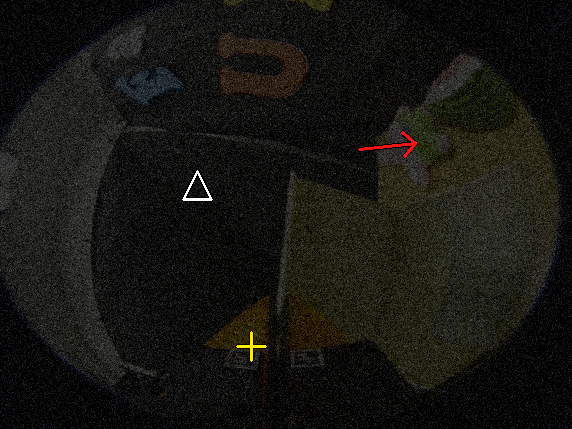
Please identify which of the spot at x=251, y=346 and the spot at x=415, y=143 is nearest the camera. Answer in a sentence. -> The spot at x=251, y=346 is closer to the camera.
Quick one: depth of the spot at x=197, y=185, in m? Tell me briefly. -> 0.805 m.
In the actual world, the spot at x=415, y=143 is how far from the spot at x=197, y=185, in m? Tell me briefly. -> Estimated: 0.842 m.
